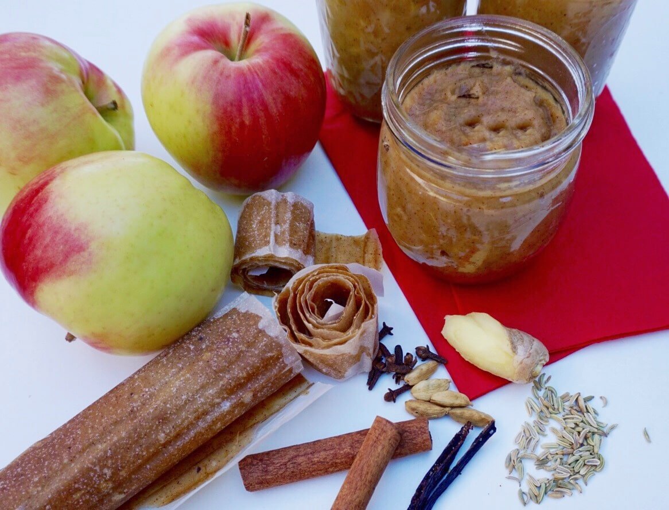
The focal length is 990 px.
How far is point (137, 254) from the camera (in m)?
0.375
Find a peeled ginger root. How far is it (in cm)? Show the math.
Position in the image: (495, 347)
Endpoints: (444, 324), (542, 367)
Size in the image = √((542 - 444)² + (367 - 324)²) = 107 px
Real size ≈ 4.2 cm
Distance = focal length × real size / size in the image = 990 × 4.2 / 107 = 38.9 cm
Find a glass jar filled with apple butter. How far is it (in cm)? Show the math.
Position in the image: (480, 145)
Endpoints: (452, 281), (506, 18)
Size in the image = √((506 - 452)² + (281 - 18)²) = 268 px
Real size ≈ 10.4 cm
Distance = focal length × real size / size in the image = 990 × 10.4 / 268 = 38.4 cm
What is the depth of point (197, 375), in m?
0.378
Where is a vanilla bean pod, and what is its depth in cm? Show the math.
Position in the image: (439, 467)
Endpoints: (409, 509), (470, 423)
Size in the image = √((470 - 409)² + (509 - 423)²) = 105 px
Real size ≈ 4.0 cm
Distance = focal length × real size / size in the image = 990 × 4.0 / 105 = 37.7 cm
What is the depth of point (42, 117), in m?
0.406
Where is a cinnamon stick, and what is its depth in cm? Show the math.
Position in the image: (323, 456)
Endpoints: (242, 474), (428, 432)
Size in the image = √((428 - 242)² + (474 - 432)²) = 191 px
Real size ≈ 7.2 cm
Distance = focal length × real size / size in the image = 990 × 7.2 / 191 = 37.3 cm
